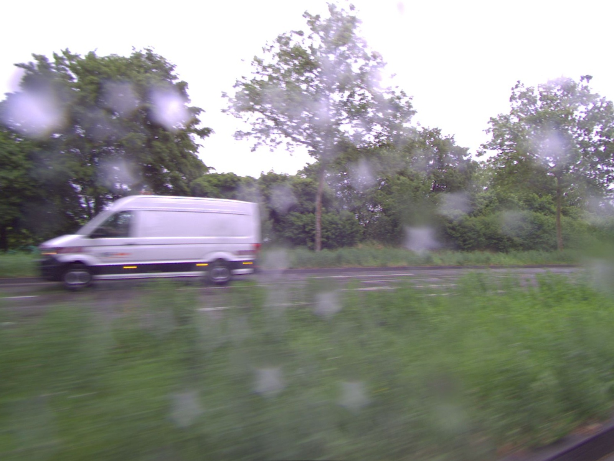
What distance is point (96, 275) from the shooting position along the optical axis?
9859 mm

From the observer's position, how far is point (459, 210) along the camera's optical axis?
3034 centimetres

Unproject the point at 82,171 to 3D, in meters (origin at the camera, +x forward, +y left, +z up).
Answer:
(18.73, 11.07, 2.78)

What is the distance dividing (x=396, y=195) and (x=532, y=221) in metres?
13.3

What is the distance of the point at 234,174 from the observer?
24245 millimetres

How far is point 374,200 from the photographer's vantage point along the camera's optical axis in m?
32.7

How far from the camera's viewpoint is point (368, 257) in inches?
683

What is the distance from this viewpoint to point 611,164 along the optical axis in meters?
22.0

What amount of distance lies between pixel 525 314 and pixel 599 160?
23.9 m

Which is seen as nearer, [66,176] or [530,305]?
[530,305]

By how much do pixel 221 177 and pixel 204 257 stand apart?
13.7 meters

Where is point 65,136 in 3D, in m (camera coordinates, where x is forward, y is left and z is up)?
(19.99, 12.71, 4.76)

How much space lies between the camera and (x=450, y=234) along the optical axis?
2940 centimetres

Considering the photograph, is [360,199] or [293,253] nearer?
[293,253]

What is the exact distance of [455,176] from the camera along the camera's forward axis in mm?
36190

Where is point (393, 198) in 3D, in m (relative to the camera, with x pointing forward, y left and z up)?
(27.59, -6.35, 2.21)

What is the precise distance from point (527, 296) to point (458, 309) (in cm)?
193

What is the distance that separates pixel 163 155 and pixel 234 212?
12503mm

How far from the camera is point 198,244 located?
1100 cm

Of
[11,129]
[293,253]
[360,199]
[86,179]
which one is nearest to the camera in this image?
[293,253]

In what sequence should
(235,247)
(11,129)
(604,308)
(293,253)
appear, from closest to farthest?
(604,308) → (235,247) → (293,253) → (11,129)

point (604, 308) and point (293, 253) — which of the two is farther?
point (293, 253)

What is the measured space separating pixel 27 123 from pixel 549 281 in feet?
81.9
